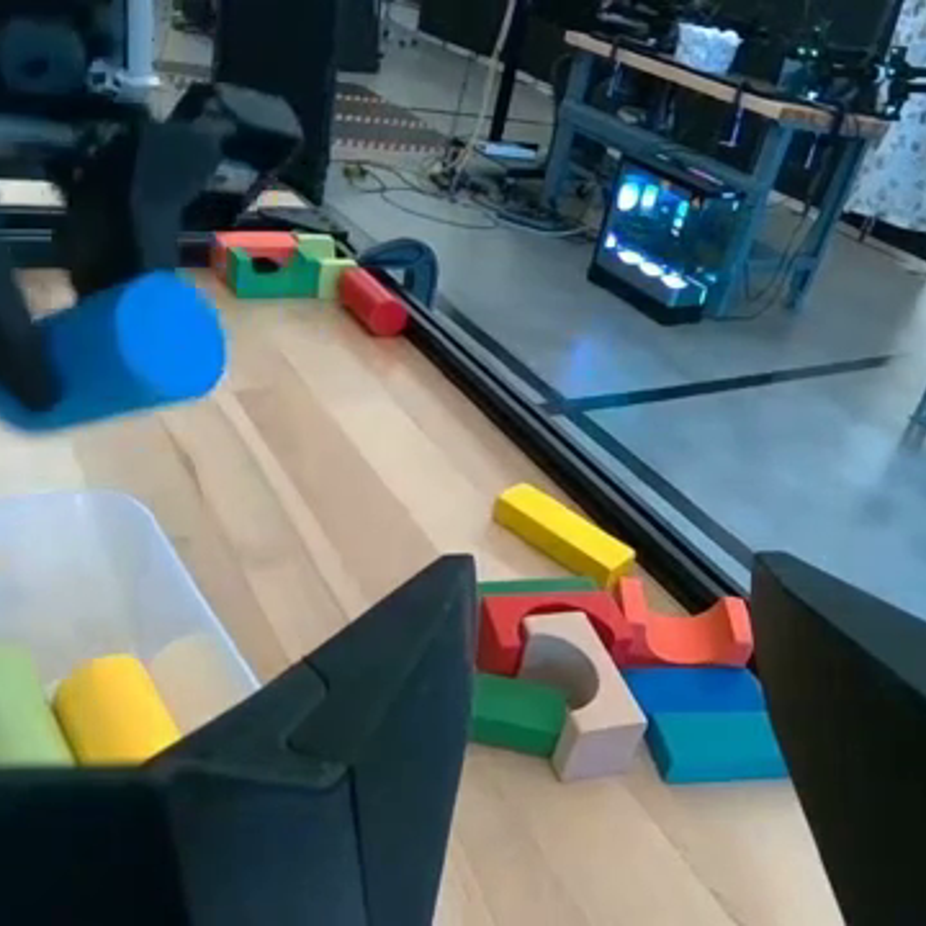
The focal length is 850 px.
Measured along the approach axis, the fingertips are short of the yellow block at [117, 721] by twelve centimetres.
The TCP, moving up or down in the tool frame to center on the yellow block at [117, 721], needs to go eleven centimetres down.
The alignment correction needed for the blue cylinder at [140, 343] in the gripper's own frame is ten centimetres to the left and one centimetre up.
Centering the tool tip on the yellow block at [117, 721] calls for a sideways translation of fourteen centimetres to the left.
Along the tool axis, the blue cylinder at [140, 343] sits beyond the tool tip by nine centimetres.
